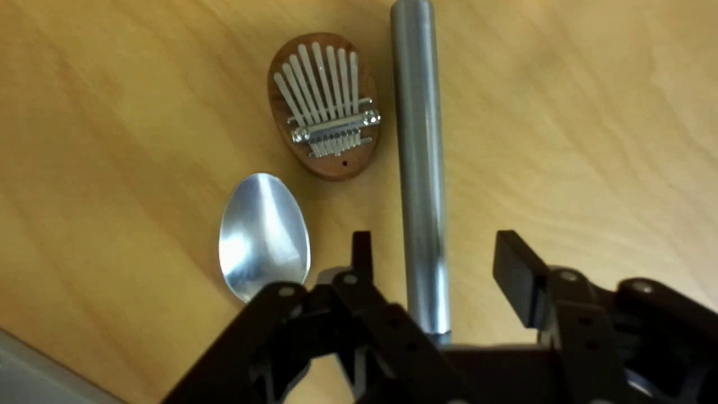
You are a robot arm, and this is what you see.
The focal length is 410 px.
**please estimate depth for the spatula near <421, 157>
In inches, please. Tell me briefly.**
Roughly 7.1 inches from the viewpoint.

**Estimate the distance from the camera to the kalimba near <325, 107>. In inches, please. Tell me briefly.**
7.7 inches, roughly.

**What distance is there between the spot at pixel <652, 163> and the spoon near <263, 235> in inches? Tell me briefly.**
~8.1 inches

